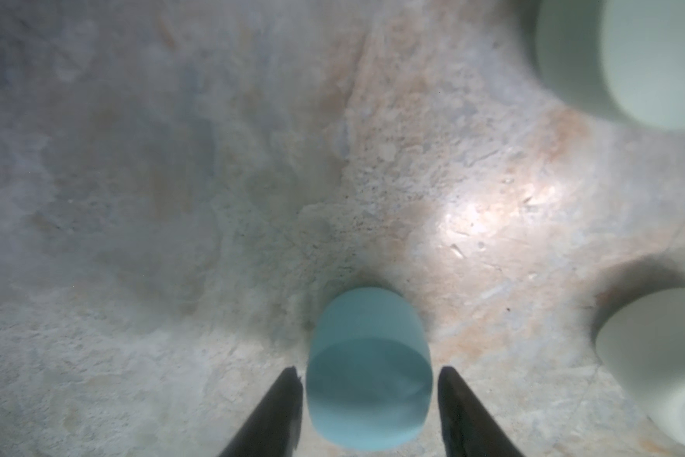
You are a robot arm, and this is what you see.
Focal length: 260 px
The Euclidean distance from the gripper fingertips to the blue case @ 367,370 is 0.9 in.
